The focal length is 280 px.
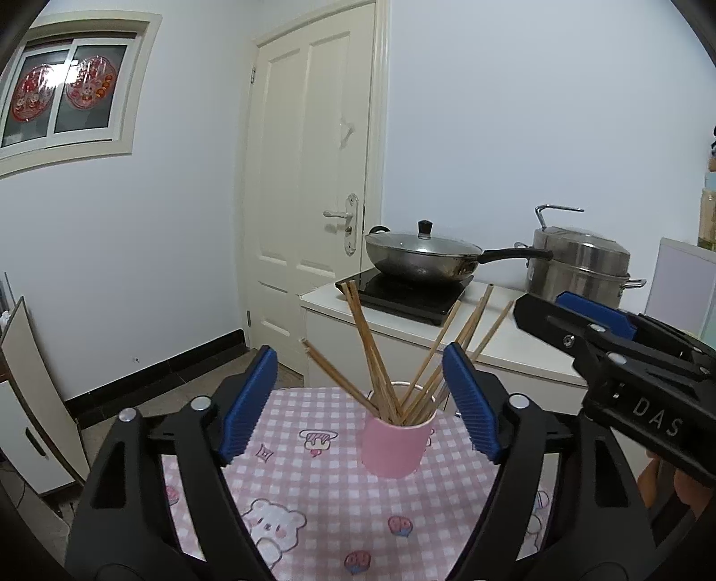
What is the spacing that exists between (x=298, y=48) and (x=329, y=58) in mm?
262

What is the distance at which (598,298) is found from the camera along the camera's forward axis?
430 millimetres

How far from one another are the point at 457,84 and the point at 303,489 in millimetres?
1140

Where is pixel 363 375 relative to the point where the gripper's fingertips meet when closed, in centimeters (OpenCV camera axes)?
(0.6, 19.4, 48.2)

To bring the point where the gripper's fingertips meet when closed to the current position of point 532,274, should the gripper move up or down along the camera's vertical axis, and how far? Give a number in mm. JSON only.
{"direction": "up", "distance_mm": 39}

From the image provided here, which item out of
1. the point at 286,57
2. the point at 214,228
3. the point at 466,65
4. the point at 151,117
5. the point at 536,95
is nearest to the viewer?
the point at 536,95

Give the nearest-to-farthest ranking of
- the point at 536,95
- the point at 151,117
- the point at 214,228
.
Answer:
the point at 536,95 → the point at 151,117 → the point at 214,228

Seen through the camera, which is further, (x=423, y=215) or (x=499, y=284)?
(x=423, y=215)

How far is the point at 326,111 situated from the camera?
1.069 m

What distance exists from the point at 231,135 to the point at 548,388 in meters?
1.818

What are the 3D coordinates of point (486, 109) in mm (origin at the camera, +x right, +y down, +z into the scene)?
(424, -562, 741)

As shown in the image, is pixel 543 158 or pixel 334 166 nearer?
pixel 543 158

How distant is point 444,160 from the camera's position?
86.9 centimetres

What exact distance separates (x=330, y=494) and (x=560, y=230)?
26.35 inches

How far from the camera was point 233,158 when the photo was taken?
1.438m

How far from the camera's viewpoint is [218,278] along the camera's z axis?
154.1 centimetres

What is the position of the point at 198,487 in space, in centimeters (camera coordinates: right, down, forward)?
(-4.0, 5.2, 4.4)

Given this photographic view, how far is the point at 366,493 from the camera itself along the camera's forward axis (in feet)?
0.839

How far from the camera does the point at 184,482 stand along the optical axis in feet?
0.144

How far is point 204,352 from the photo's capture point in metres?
1.504

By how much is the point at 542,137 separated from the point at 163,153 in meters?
1.666

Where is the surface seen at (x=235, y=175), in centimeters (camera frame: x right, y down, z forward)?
(-74.4, -59.9, 145.5)

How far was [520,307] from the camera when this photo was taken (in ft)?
0.385

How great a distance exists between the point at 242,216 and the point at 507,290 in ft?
4.664

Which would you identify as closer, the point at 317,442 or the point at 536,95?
the point at 317,442

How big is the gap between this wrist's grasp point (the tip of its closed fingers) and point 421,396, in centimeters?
21.3

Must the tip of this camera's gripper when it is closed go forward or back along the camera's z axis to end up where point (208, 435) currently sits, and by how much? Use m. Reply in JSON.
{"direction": "back", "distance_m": 0.065}
